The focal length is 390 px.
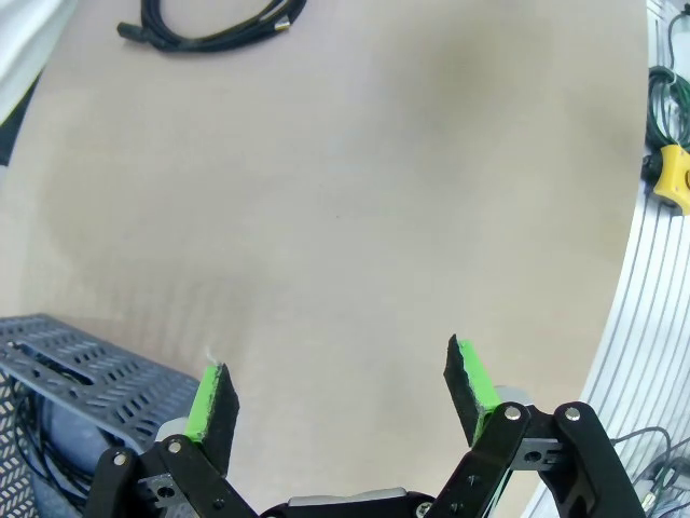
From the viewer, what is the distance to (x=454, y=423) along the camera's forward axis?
0.293m

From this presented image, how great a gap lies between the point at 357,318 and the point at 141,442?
0.174 m

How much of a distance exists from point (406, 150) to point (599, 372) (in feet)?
1.332

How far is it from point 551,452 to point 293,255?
0.228 m

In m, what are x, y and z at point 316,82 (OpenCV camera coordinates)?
(-0.023, -0.143, 0.284)

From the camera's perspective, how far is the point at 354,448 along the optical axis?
0.292 meters

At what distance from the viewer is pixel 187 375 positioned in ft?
0.951

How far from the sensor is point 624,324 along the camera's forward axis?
0.436 meters

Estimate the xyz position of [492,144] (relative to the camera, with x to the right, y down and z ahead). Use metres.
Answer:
(0.116, -0.096, 0.286)

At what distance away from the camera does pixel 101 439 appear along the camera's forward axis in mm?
289

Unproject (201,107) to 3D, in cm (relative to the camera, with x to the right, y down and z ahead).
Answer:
(-11.7, -12.7, 28.4)

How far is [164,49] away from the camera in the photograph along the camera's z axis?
10.88 inches

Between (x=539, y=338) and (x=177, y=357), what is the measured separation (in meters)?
0.295

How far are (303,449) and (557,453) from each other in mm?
244

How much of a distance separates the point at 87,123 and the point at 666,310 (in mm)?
748

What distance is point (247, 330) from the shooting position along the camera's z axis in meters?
0.289

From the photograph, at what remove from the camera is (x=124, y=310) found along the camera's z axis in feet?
0.945

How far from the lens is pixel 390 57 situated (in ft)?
0.931
